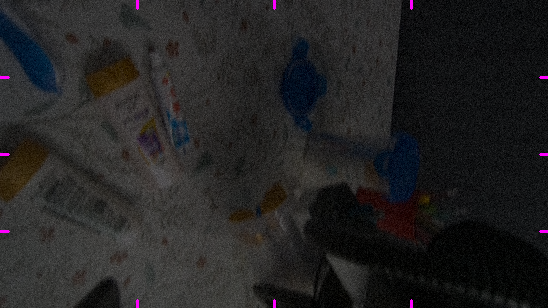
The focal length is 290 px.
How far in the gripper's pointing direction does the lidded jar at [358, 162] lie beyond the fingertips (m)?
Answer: about 0.276 metres
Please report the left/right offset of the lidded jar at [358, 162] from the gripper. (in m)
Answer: right by 0.167 metres
